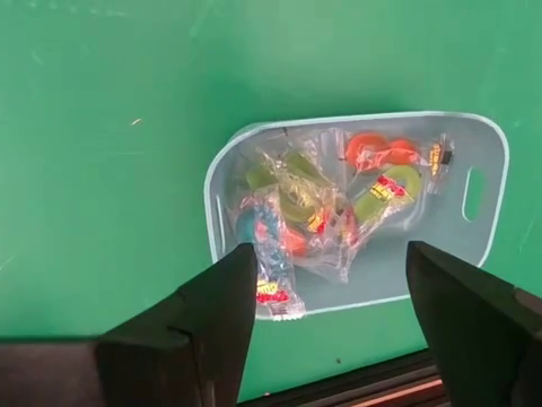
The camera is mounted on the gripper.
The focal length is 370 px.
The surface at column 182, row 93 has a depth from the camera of 20.7 centimetres.
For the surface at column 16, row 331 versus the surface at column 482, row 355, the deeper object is the surface at column 16, row 331.
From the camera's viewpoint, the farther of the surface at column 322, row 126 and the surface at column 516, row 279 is the surface at column 516, row 279.
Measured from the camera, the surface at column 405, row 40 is 20.9 centimetres away.
